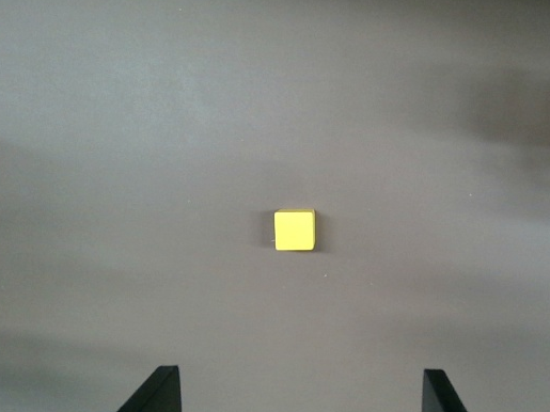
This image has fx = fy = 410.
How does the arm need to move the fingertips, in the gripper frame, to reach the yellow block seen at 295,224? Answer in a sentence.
For the tool tip to get to the yellow block seen at 295,224, move it 1.3in to the left, 0.9in up and 14.7in forward.
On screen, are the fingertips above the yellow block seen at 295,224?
No.
